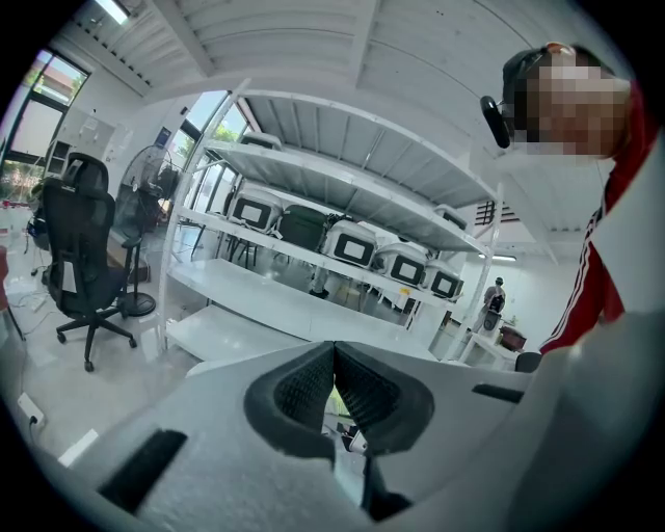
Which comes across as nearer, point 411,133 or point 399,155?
point 411,133

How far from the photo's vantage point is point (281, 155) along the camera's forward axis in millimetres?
673

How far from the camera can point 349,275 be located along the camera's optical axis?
2.454ft

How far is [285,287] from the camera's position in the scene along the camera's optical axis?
1.300 metres

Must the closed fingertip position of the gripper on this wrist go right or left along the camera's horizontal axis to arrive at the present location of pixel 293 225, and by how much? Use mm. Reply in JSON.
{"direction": "left", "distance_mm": 230}

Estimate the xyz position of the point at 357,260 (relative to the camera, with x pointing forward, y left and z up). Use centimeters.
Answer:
(95.0, -16.8, 2.2)

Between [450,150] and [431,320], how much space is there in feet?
6.000

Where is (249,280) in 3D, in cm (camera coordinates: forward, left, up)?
(113.6, 62.7, -12.6)

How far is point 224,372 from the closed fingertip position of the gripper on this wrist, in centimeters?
7.9

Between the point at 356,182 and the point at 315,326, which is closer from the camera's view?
the point at 356,182

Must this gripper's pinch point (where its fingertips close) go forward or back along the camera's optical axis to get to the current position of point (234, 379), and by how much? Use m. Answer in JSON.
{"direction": "back", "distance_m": 0.054}

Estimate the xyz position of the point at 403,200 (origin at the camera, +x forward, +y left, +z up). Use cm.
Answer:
(72.2, -37.1, 32.5)

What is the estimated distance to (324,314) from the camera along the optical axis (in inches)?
42.20

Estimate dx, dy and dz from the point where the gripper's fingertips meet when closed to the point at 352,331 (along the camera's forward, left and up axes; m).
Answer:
(0.848, -0.135, -0.388)

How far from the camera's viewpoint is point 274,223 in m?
0.913

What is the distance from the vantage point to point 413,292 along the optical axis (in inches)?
30.47

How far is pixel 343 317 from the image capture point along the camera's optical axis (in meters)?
1.142

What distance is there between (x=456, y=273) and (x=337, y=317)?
924mm

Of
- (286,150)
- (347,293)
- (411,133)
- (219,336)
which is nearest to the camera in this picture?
(411,133)

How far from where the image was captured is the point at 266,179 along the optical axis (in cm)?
115.1

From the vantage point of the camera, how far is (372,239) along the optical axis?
0.950m

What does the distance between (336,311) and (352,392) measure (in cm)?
116.6

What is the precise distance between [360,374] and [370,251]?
91.7 cm

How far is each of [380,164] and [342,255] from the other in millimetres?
850

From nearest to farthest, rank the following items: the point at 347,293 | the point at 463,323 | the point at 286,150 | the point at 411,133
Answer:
the point at 411,133 < the point at 463,323 < the point at 286,150 < the point at 347,293

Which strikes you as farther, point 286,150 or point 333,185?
point 286,150

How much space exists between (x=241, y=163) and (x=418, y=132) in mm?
1714
